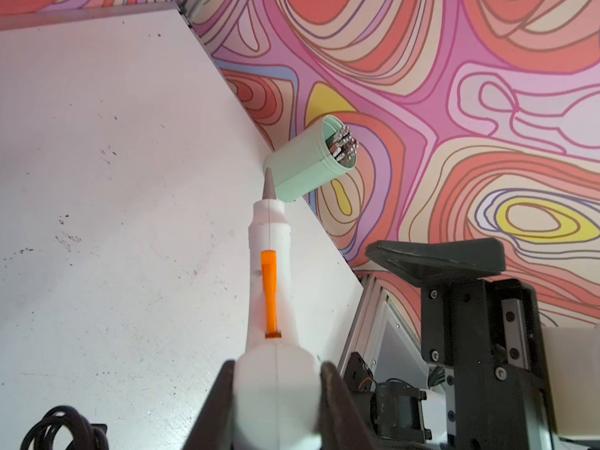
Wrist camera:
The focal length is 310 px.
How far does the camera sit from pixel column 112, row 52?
About 18 in.
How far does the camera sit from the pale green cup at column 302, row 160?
About 22 in.
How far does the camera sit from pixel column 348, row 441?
About 3 in.
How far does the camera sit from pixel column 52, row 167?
About 14 in.
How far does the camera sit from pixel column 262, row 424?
About 3 in.
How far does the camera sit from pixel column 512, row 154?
About 22 in.
